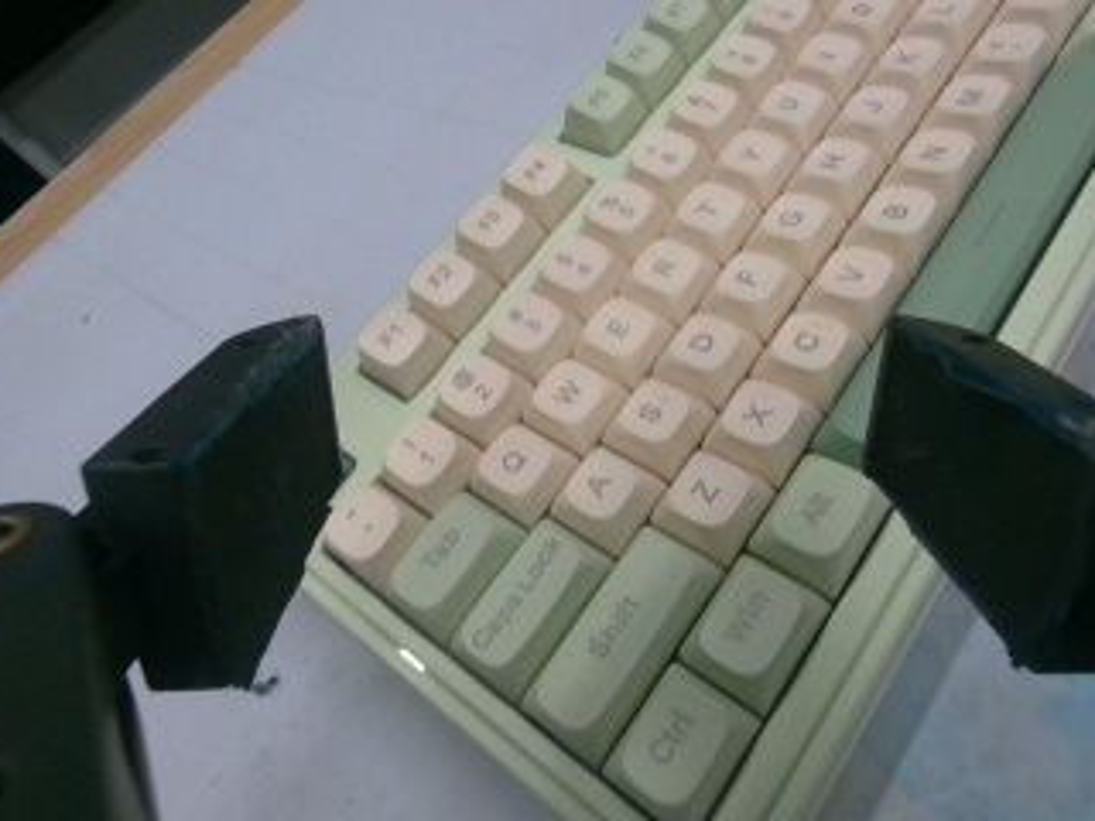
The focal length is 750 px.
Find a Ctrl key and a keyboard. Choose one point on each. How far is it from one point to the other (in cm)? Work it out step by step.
Ctrl key: at (692, 730), depth ≈ 12.0 cm
Keyboard: at (617, 555), depth ≈ 14.4 cm
Difference in the image plane ≈ 2.6 cm
Depth difference = 14.4 − 12.0 = 2.4 cm
Total distance = √(difference in the image plane² + depth difference²) = √(2.6² + 2.4²) = 3.5 cm
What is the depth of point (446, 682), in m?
0.141
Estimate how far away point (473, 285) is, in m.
0.179
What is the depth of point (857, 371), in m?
0.147
